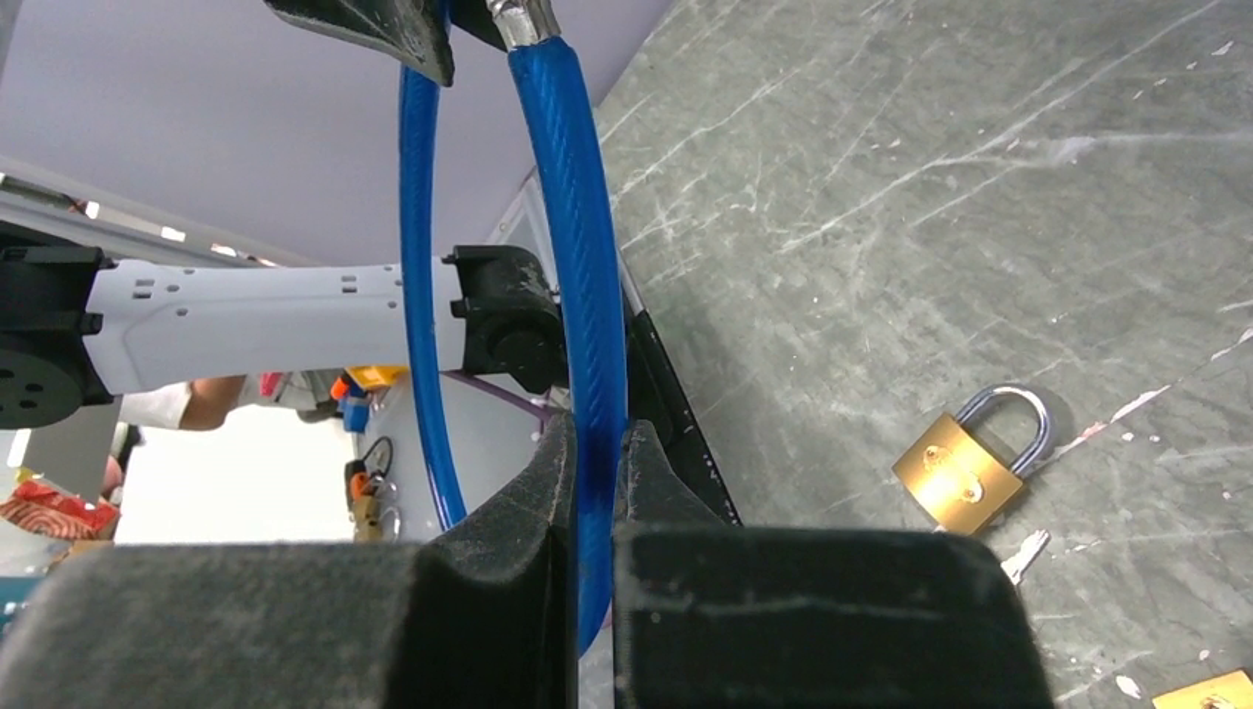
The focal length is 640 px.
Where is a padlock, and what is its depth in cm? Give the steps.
Position in the image: (955, 476)
Edges: (925, 509), (1038, 396)
Size in the image = √((1038 − 925)² + (509 − 396)²) = 160 px
Actual size ≈ 7.2 cm
Depth = focal length × actual size ÷ size in the image = 640 × 7.2 ÷ 160 = 28.8 cm
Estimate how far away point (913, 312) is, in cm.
34.6
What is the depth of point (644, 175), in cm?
56.0
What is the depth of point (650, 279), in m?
0.52
